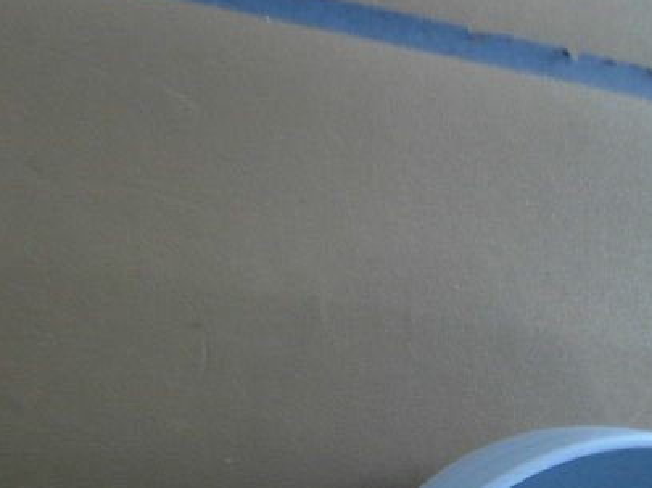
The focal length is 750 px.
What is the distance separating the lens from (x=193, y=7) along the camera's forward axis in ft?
0.664

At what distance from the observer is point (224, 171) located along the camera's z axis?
0.206 metres

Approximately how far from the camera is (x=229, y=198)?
0.206 metres

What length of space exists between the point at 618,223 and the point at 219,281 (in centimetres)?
12.3

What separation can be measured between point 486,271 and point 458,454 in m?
0.054

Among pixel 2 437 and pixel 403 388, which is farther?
pixel 403 388

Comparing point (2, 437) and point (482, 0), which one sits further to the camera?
point (482, 0)

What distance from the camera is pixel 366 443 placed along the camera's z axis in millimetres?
218

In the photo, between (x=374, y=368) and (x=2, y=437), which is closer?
(x=2, y=437)

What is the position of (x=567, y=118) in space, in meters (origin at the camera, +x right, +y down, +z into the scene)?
(0.073, -0.038, 0.230)

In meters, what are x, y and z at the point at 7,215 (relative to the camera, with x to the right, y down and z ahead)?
(-0.084, -0.008, 0.193)

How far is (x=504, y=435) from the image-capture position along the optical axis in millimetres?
227

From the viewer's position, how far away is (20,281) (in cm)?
19.4

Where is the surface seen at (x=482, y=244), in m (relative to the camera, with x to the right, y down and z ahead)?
(0.046, 0.000, 0.224)

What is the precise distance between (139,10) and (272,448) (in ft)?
0.415

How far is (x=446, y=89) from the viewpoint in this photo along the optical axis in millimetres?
220

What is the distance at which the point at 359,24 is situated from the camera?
0.214 m

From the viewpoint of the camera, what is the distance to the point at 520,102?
226 millimetres

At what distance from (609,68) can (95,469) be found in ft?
0.623

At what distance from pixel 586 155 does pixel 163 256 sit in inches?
5.13

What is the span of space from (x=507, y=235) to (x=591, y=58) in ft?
0.198
